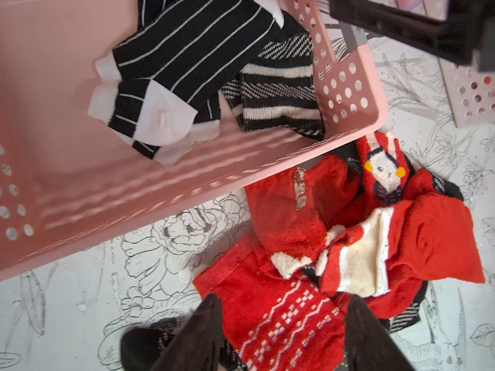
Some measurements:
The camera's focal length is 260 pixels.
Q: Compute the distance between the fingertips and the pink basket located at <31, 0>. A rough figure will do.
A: The pink basket located at <31, 0> is 12 in away.
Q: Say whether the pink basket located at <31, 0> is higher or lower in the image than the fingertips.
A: In the image, the pink basket located at <31, 0> appears higher than the fingertips.
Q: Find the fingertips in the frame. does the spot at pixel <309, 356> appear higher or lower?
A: In the frame, the spot at pixel <309, 356> appears lower than the fingertips.
